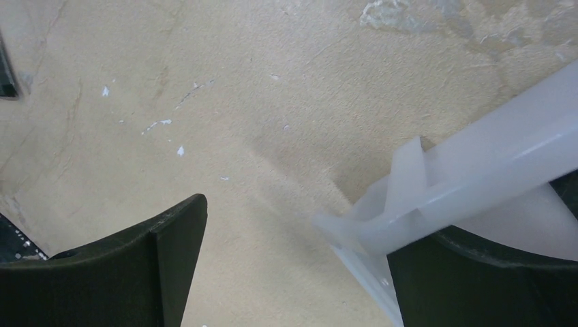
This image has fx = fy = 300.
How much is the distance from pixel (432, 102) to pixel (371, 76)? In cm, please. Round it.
3 cm.
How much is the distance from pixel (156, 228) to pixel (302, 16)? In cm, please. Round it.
12 cm.
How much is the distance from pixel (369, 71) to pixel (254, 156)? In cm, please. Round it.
8 cm.
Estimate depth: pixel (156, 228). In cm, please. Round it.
10 cm.
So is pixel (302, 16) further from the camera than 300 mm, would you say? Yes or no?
No.
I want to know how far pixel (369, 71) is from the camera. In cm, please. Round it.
15 cm.
